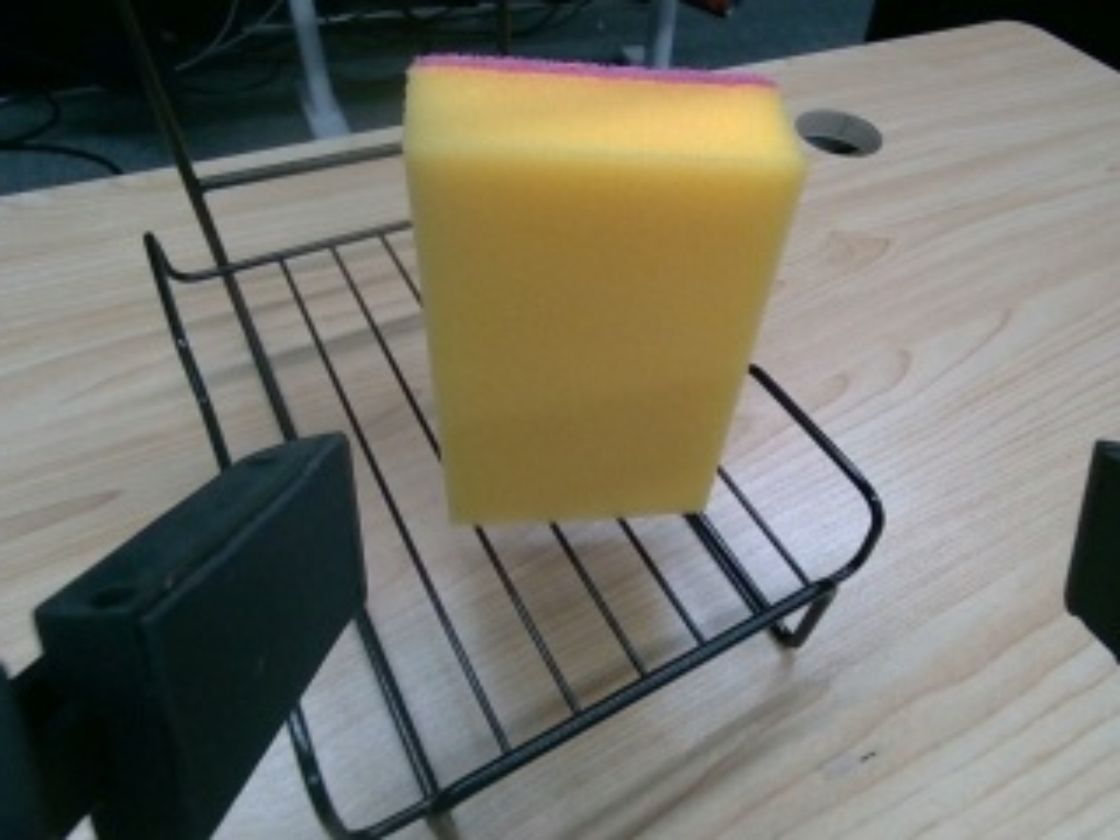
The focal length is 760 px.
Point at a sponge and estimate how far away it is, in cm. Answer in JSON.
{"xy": [603, 176], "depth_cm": 13.0}
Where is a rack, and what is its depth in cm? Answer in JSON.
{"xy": [547, 621], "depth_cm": 22.4}
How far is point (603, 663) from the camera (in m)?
0.217
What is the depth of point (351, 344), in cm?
28.4
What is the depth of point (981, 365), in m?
0.314
